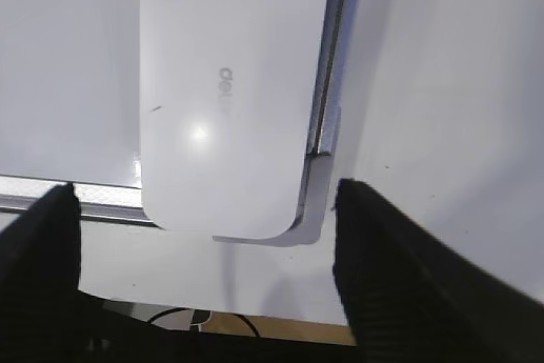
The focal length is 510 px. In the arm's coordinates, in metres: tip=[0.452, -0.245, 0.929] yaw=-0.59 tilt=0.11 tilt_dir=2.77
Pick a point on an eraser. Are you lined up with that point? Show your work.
Eraser: pixel (232, 53)
Going straight down, the gripper lands at: (222, 92)
Gap right in the image ≈ 0.004 m
Gap up in the image ≈ 0.014 m
Image right, in the arm's axes = (cos(yaw), sin(yaw)) = (cos(-0.59), sin(-0.59)) = (0.831, -0.556)
Image up, in the arm's axes = (-sin(yaw), cos(yaw)) = (0.556, 0.831)
Move = gap right * image right + gap up * image up = 0.004 * (0.831, -0.556) + 0.014 * (0.556, 0.831) = (0.011, 0.009) m
Goal = tip + move = (0.452, -0.245) + (0.011, 0.009) = (0.463, -0.236) m
Distance to move = sqrt(0.011^2 + 0.009^2) = 0.014 m
Lined up (within 0.02 m)? 0.014 < 0.02, so yes
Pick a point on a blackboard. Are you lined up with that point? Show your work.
Blackboard: pixel (7, 21)
Going straight down, the gripper lands at: (222, 92)
Gap right in the image ≈ -0.092 m
Gap up in the image ≈ 0.013 m
Image right, in the arm's axes = (cos(yaw), sin(yaw)) = (cos(-0.59), sin(-0.59)) = (0.831, -0.556)
Image up, in the arm's axes = (-sin(yaw), cos(yaw)) = (0.556, 0.831)
Move = gap right * image right + gap up * image up = -0.092 * (0.831, -0.556) + 0.013 * (0.556, 0.831) = (-0.069, 0.062) m
Goal = tip + move = (0.452, -0.245) + (-0.069, 0.062) = (0.383, -0.183) m
Distance to move = sqrt((-0.069)^2 + 0.062^2) = 0.093 m
Lined up (within 0.02 m)? 0.093 >= 0.02, so no
